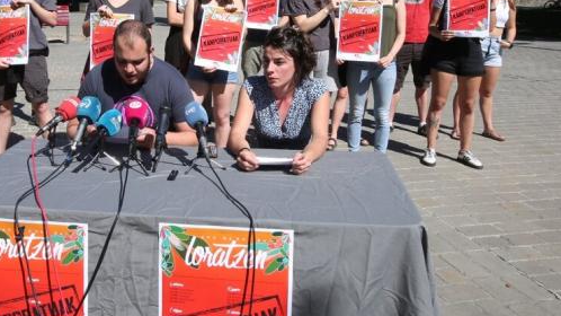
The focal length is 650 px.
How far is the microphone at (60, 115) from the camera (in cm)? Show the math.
Edge pixels: (36, 133), (78, 108)
Physical span across the line of sight ≈ 24.6 cm
Apparent span = √((78 - 36)² + (133 - 108)²) = 49 px
Distance = focal length · physical span / apparent span = 650 · 24.6 / 49 = 326.3 cm
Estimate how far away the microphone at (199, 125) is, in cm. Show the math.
Edge pixels: (190, 102), (208, 152)
Physical span across the line of sight ≈ 25.9 cm
Apparent span = √((208 - 190)² + (152 - 102)²) = 53 px
Distance = focal length · physical span / apparent span = 650 · 25.9 / 53 = 317.6 cm
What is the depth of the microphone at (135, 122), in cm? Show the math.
Edge pixels: (121, 100), (135, 156)
Physical span across the line of sight ≈ 26.8 cm
Apparent span = √((135 - 121)² + (156 - 100)²) = 58 px
Distance = focal length · physical span / apparent span = 650 · 26.8 / 58 = 300.3 cm
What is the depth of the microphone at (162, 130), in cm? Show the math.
Edge pixels: (165, 106), (158, 160)
Physical span across the line of sight ≈ 25.4 cm
Apparent span = √((165 - 158)² + (160 - 106)²) = 54 px
Distance = focal length · physical span / apparent span = 650 · 25.4 / 54 = 305.7 cm
